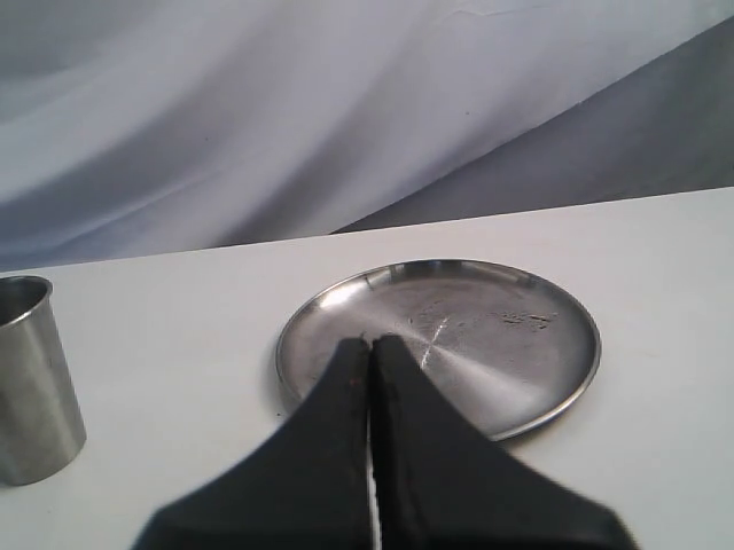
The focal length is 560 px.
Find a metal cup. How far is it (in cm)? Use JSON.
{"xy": [34, 379], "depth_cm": 34.6}
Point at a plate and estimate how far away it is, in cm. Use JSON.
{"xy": [505, 332], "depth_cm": 43.6}
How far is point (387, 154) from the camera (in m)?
0.896
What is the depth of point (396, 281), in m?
0.528
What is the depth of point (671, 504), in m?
0.307
